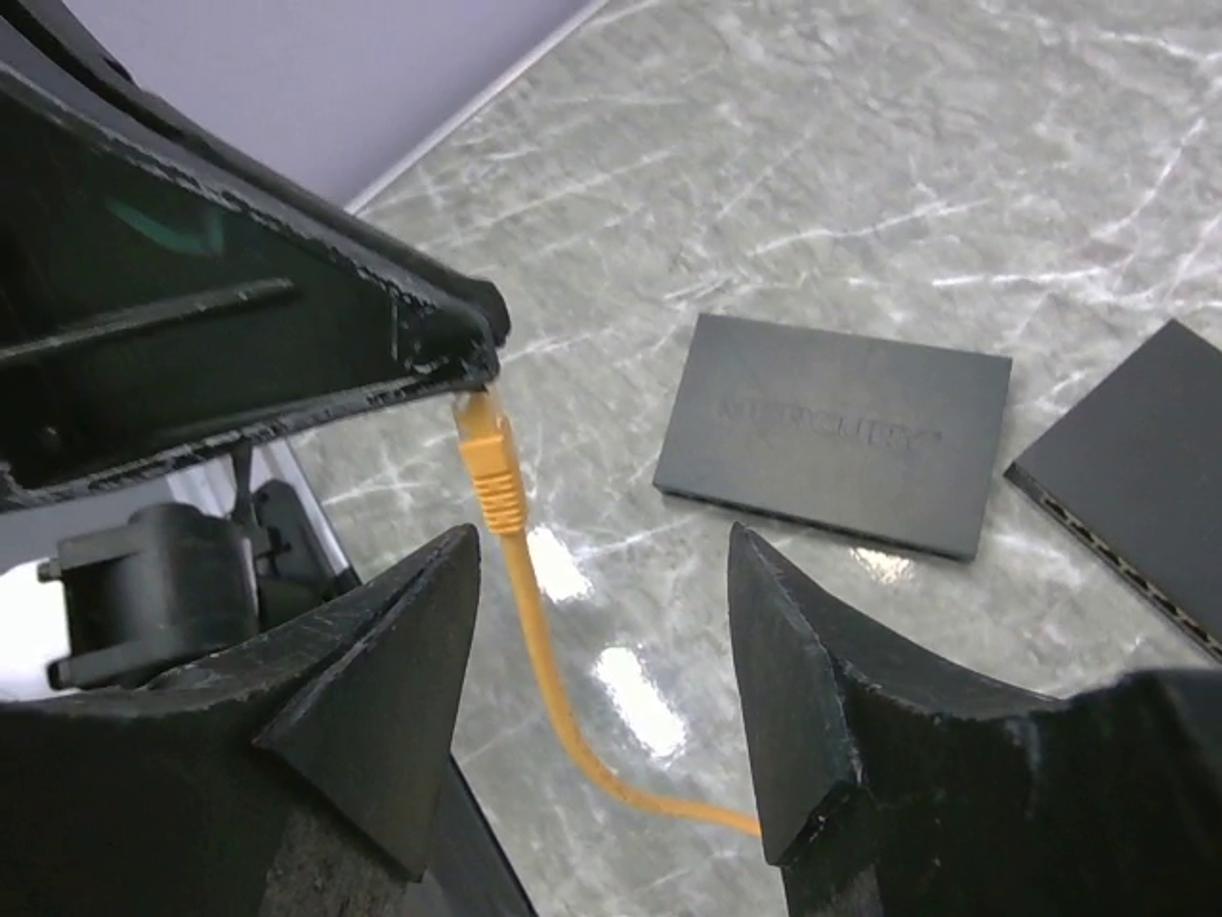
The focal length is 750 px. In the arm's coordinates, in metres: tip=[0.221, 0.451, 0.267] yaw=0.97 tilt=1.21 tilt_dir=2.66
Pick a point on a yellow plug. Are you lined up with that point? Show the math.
Yellow plug: pixel (485, 438)
Where the gripper would land if lowered straight down: (764, 640)
Error right in the image ~ -0.019 m
Error up in the image ~ 0.019 m
Image right, in the arm's axes = (cos(yaw), sin(yaw)) = (cos(0.97), sin(0.97)) = (0.565, 0.825)
Image up, in the arm's axes = (-sin(yaw), cos(yaw)) = (-0.825, 0.565)
Move = error right * image right + error up * image up = -0.019 * (0.565, 0.825) + 0.019 * (-0.825, 0.565) = (-0.026, -0.005) m
Goal = tip + move = (0.221, 0.451) + (-0.026, -0.005) = (0.195, 0.446) m
Distance to move = sqrt((-0.026)**2 + (-0.005)**2) = 0.026 m
Lined up (within 0.02 m)? 0.026 >= 0.02, so no
